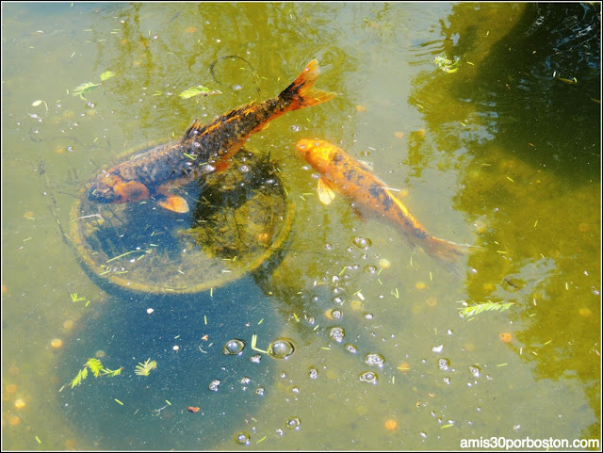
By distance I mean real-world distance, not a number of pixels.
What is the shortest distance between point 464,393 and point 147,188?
10.5 ft

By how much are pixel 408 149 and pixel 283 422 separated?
10.0ft

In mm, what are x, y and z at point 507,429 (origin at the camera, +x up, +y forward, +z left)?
(-1487, 3480, -1505)

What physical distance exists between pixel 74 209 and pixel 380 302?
2.84m

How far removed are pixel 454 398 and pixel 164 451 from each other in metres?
2.15

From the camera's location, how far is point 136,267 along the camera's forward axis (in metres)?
3.98

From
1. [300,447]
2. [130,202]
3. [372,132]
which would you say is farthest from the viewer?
[372,132]

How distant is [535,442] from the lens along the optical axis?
135 inches

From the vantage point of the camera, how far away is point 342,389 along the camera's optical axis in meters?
3.61

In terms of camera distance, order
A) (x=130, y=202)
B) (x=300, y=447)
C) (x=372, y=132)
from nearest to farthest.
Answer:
(x=300, y=447) < (x=130, y=202) < (x=372, y=132)

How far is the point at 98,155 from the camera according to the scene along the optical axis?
4.87 metres

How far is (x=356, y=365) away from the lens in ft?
12.2

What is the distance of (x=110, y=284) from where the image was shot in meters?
3.90

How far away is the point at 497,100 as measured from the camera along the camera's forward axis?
5488 mm

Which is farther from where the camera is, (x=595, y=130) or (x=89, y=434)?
(x=595, y=130)

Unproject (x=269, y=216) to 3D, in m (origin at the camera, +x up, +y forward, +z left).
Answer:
(0.09, 4.29, 0.28)

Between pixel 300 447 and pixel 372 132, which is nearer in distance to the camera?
pixel 300 447

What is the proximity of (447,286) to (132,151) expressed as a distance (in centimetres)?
324

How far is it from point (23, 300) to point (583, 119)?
5938mm

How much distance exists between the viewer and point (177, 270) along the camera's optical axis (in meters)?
3.97

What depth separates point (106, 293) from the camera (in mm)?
3959

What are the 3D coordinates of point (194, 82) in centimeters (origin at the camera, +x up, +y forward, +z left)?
(168, 555, 125)

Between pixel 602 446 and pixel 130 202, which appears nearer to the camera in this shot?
pixel 602 446
